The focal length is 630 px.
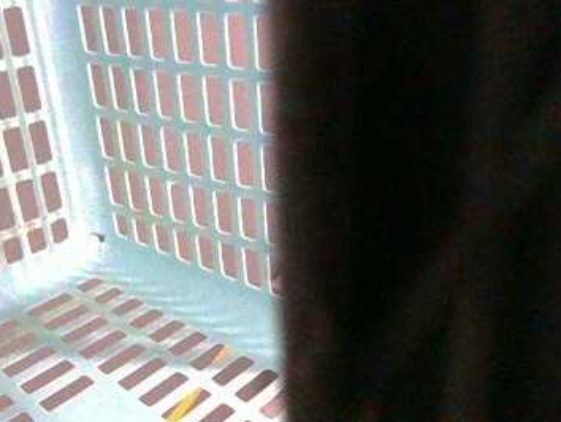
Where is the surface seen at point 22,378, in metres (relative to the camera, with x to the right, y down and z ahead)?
(-0.111, 0.073, 0.279)

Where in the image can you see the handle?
[515,246]

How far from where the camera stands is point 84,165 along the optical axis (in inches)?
13.36

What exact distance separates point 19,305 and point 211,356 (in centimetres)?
10.8

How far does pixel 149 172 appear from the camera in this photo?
0.321 m

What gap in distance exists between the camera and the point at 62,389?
27.1cm

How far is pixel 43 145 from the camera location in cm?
32.7

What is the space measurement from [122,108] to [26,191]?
0.065 metres

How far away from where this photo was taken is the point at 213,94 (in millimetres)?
279

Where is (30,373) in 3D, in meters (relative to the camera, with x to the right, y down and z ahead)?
(-0.109, 0.071, 0.282)

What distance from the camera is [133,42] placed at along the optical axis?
0.297 meters

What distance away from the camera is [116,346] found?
29.6 centimetres

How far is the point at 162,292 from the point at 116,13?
0.137m

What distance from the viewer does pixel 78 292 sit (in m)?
0.334

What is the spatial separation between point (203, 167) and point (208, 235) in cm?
3.5
